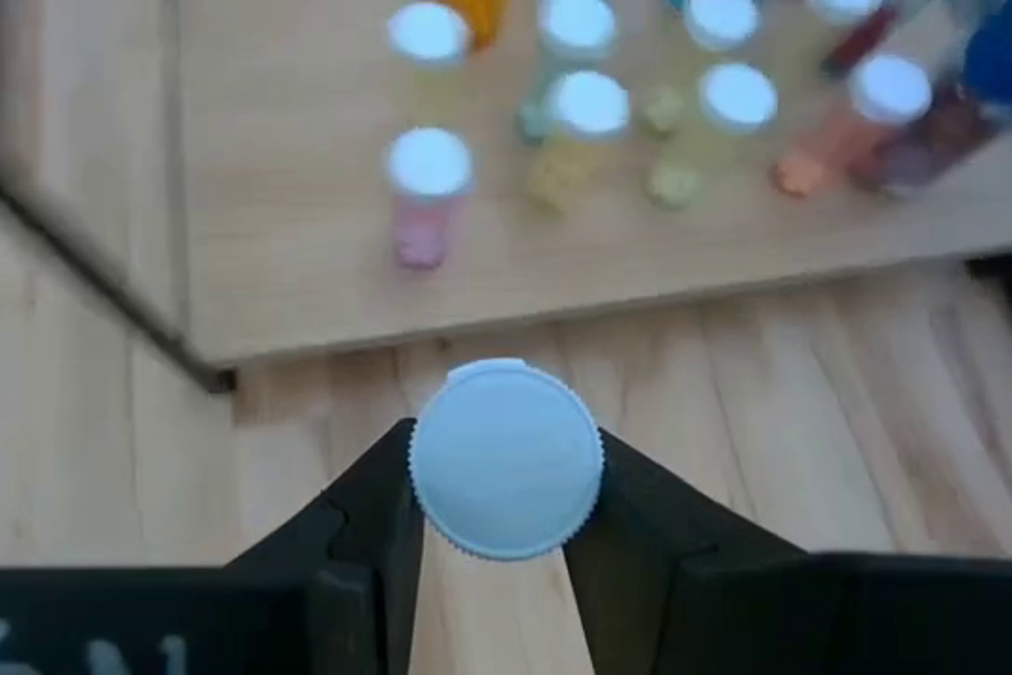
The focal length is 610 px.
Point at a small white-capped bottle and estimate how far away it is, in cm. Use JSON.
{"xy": [428, 29], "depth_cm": 22.1}
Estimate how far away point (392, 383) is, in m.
0.29
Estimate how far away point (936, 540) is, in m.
0.28
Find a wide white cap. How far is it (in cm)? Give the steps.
Location: (506, 456)
Opposite edges: (428, 405), (585, 520)
Apparent size = sqrt((585 - 428)**2 + (520 - 405)**2) = 195 px
Real size ~ 2.6 cm
Depth = focal length * real size / apparent size = 610 * 2.6 / 195 = 8.1 cm
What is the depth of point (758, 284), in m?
0.27
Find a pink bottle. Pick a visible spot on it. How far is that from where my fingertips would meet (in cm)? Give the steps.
Where the fingertips would meet: pixel (482, 445), depth ~ 10.9 cm
Pink bottle: pixel (428, 162), depth ~ 20.3 cm
Ahead = object depth - fingertip depth = 20.3 - 10.9 = 9.4 cm
Right of the fingertips ~ -0.9 cm
Down from the fingertips ~ -7.9 cm
Distance = sqrt(ahead**2 + right**2 + down**2) = sqrt(9.4**2 + (-0.9)**2 + (-7.9)**2) = 12.3 cm
